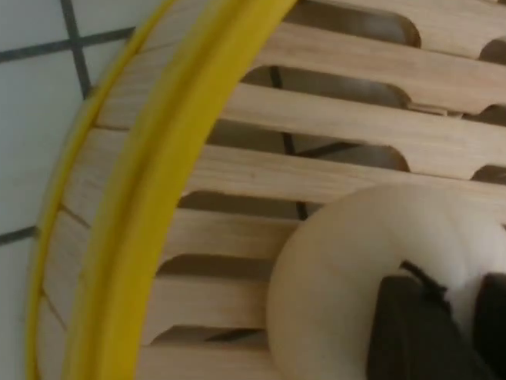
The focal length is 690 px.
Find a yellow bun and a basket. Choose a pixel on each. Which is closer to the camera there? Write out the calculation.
Yellow bun: pixel (393, 225), depth ≈ 11.2 cm
Basket: pixel (407, 41), depth ≈ 14.4 cm
Compare the depths: 11.2 < 14.4
Answer: yellow bun
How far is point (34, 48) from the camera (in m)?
0.16
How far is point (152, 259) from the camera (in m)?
0.10
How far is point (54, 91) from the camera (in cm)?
16.0
